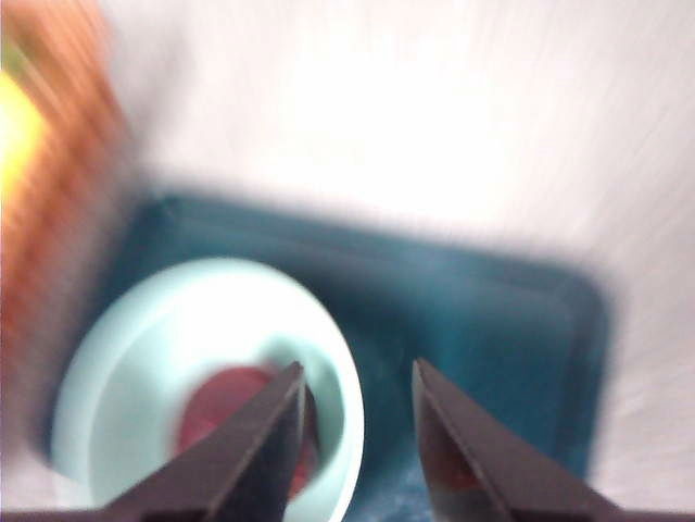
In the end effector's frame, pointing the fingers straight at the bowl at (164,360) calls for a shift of 88mm left and 52mm down.
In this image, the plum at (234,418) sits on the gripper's left.
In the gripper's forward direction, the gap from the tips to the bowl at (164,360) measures 89mm.
